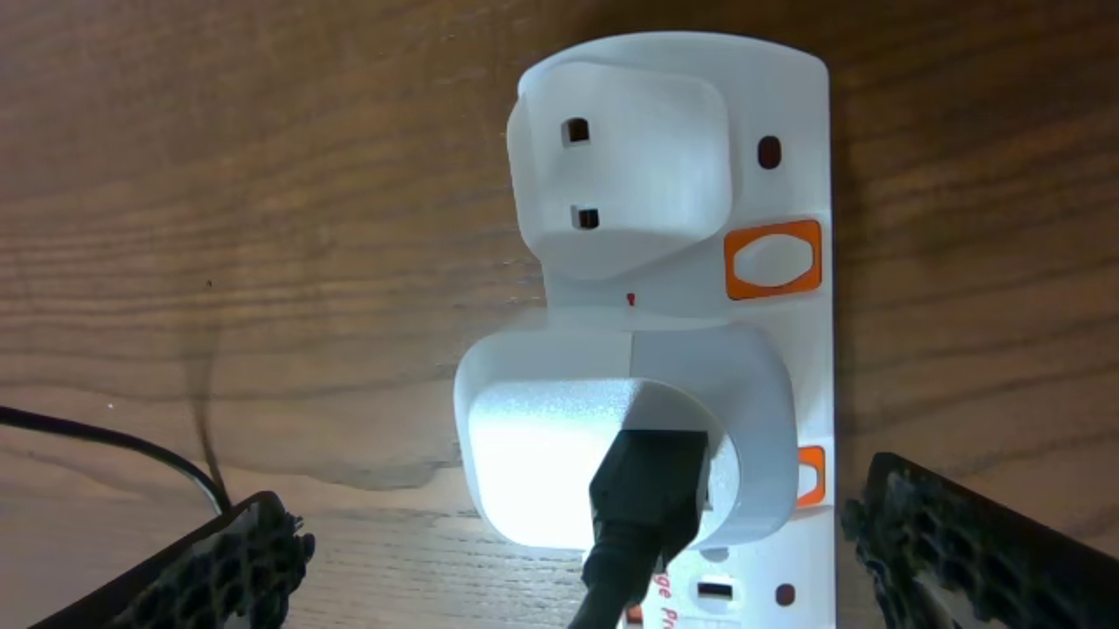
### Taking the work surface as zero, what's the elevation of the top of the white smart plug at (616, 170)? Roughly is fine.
31 millimetres

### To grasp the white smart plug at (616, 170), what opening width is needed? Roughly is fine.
46 millimetres

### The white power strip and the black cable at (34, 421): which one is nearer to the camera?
The white power strip

